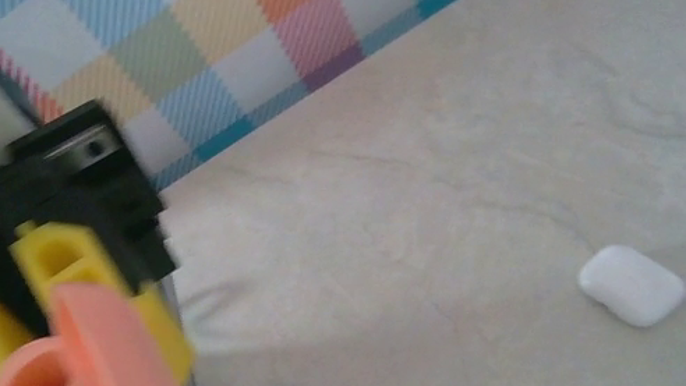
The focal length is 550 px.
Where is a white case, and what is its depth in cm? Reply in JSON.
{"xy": [632, 286], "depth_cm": 36.8}
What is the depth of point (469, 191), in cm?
49.2
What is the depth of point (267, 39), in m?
0.67
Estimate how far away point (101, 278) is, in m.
0.14
